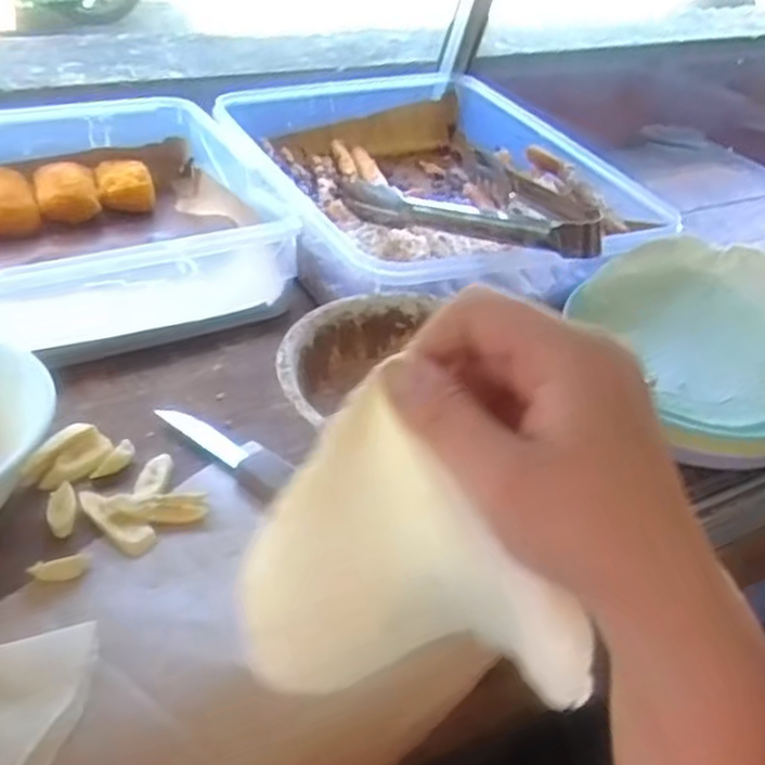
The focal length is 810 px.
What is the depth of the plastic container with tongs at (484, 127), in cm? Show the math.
Edges: (212, 112), (680, 229)
Physical span ≈ 41.1 cm
Apparent span = √((680 − 212)² + (229 − 112)²) = 482 px
Distance from the camera = focal length × physical span / apparent span = 810 × 41.1 / 482 = 69.1 cm
